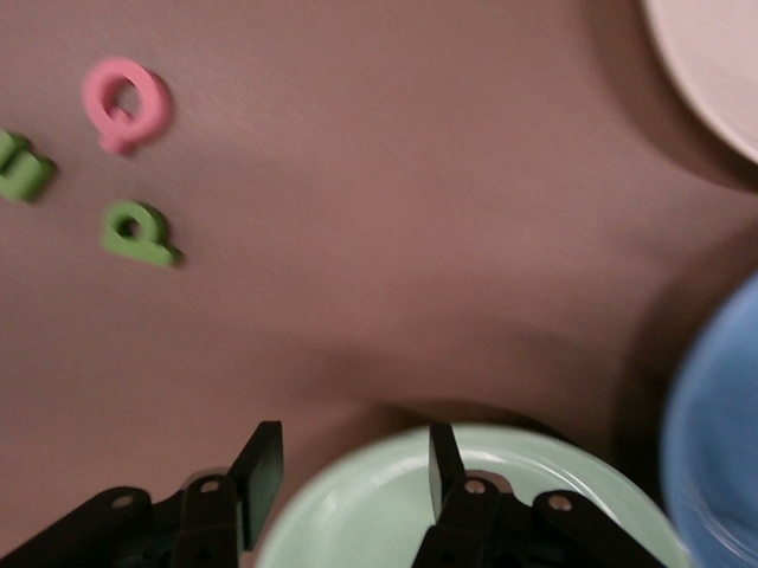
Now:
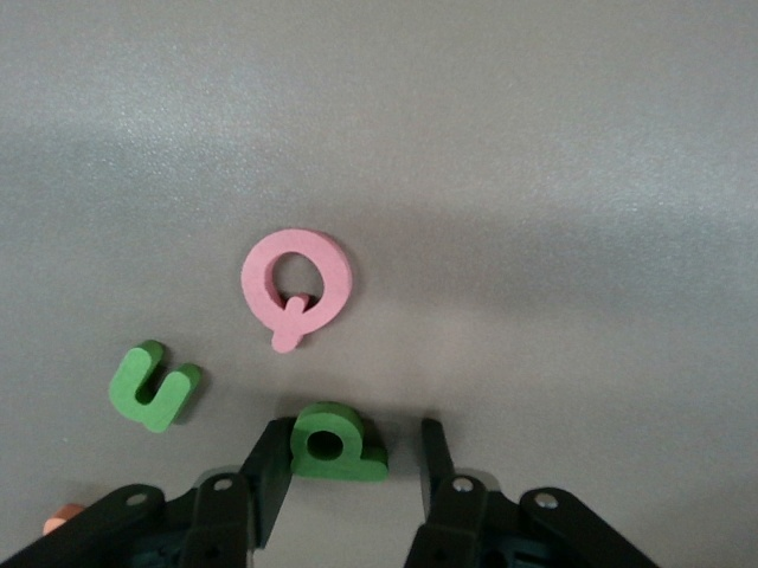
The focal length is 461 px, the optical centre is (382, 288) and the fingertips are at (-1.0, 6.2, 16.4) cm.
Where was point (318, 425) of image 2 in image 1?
[127, 212]
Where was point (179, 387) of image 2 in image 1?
[31, 167]
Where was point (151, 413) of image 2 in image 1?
[9, 186]
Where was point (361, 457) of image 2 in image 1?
[155, 243]
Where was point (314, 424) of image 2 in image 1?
[125, 211]
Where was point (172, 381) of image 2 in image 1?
[26, 162]
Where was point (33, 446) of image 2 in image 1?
out of view
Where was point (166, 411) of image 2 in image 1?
[18, 184]
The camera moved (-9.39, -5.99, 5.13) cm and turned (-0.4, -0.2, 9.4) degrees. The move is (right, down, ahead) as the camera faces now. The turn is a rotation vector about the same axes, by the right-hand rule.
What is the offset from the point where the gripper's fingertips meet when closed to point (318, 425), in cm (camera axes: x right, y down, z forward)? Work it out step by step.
Same point in image 1: (127, 212)
Lens distortion: small
Corrected for the turn = (127, 212) rotated by (0.4, 0.2, -9.4) degrees = (120, 251)
Disparity in x = 120 - 318 = -198 px
Pixels from centre = 120 - 382 = -262 px
Depth = (focal length × move right - pixels from centre × move ahead) / disparity = (461 × (-9.39) - (-262) × 5.13) / (-198) = (-4328.79 - (-1344.06)) / (-198) = -2984.73 / (-198) = 15.1 cm
Right of the camera = (x - centre x) × depth / focal length = (318 - 382) × 15.1 / 461 = -2.1 cm
Down from the camera = (y - centre y) × depth / focal length = (425 - 288) × 15.1 / 461 = 4.5 cm
From the fingertips = (right, down, depth) - fingertips = (-2.1, 4.5, 15.1) - (-1.0, 6.2, 16.4) = (-1.1, -1.7, -1.3) cm
Is that point where the fingertips would close? no
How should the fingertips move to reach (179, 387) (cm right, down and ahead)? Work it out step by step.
Same point in image 1: (31, 167)
Lens distortion: small
Corrected for the turn = (31, 167) rotated by (0.4, 0.2, -9.4) degrees = (18, 223)
Disparity in y = 223 - 387 = -164 px
Pixels from centre = 223 - 288 = -65 px
Depth = (focal length × move down - pixels from centre × move ahead) / disparity = (461 × (-5.99) - (-65) × 5.13) / (-164) = (-2761.39 - (-333.45)) / (-164) = -2427.94 / (-164) = 14.8 cm
Right of the camera = (x - centre x) × depth / focal length = (179 - 382) × 14.8 / 461 = -6.5 cm
Down from the camera = (y - centre y) × depth / focal length = (387 - 288) × 14.8 / 461 = 3.2 cm
From the fingertips = (right, down, depth) - fingertips = (-6.5, 3.2, 14.8) - (-1.0, 6.2, 16.4) = (-5.5, -3.0, -1.6) cm
Is that point where the fingertips would close? no
